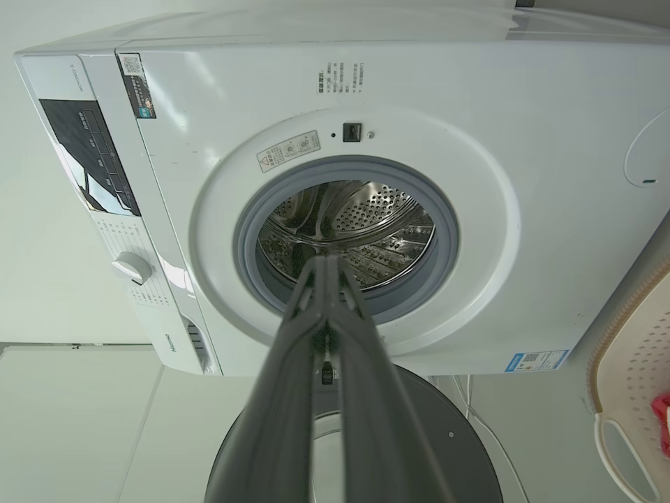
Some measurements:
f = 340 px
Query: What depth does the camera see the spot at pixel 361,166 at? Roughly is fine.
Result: 17 in
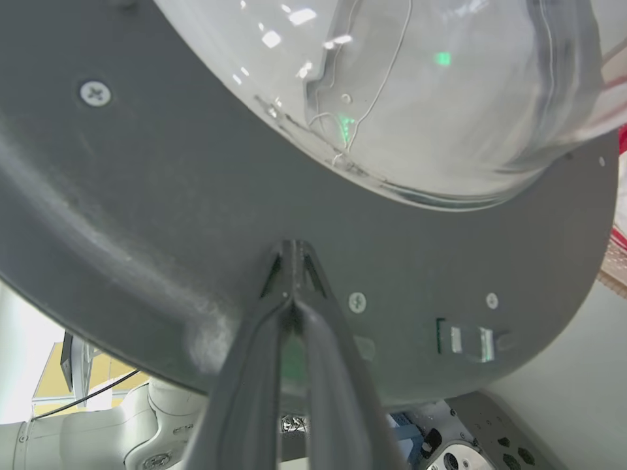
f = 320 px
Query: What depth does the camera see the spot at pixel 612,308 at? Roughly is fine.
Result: 19 in
